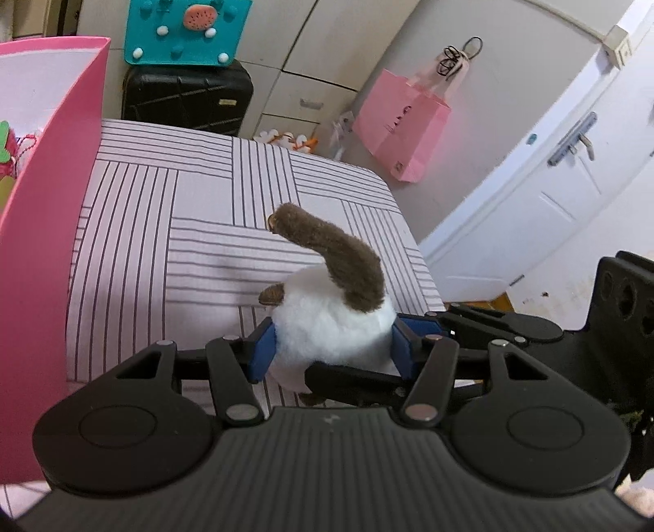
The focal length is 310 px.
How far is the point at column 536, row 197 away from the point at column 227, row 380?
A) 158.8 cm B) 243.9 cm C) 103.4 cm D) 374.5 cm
C
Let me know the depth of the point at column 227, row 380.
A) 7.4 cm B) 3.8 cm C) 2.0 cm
A
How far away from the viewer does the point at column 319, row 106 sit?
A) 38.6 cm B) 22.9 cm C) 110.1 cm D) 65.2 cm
C
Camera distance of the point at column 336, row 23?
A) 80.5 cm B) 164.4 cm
A
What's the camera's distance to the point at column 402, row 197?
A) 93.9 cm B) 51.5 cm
A
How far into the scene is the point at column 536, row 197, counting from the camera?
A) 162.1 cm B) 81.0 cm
B
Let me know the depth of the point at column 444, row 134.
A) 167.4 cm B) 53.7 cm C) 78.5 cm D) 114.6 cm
C
